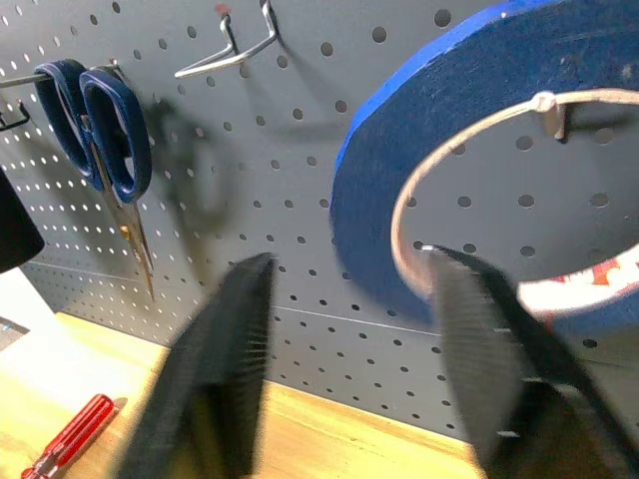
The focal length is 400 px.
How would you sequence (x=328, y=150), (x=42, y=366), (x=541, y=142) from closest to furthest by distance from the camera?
(x=541, y=142), (x=328, y=150), (x=42, y=366)

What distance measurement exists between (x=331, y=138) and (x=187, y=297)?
23.0 centimetres

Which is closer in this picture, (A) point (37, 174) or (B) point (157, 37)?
(B) point (157, 37)

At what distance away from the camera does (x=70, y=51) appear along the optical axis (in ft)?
0.820

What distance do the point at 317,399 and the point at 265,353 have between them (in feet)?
0.897

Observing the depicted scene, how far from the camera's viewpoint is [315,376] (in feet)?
1.042

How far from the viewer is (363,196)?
130 mm

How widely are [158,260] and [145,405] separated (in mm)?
299

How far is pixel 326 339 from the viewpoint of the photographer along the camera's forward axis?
28.1 centimetres

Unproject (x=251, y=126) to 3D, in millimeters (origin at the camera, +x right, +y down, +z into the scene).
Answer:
(-33, -59, 206)

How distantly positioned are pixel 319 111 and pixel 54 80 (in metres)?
0.152

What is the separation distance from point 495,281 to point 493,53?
5.4 centimetres

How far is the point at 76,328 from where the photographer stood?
548mm

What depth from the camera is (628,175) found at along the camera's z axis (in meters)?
0.135

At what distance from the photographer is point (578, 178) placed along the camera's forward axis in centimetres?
14.3

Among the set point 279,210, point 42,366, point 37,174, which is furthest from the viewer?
point 42,366

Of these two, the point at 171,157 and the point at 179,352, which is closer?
the point at 179,352

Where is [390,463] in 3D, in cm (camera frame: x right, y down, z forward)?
(5.2, 15.4, 26.6)

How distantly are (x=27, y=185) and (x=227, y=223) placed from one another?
27.3 centimetres

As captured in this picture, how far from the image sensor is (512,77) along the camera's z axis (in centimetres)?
9.4

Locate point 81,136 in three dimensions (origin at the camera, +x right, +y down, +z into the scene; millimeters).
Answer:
(-138, -61, 230)

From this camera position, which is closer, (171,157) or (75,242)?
(171,157)

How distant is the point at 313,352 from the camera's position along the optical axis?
11.79 inches
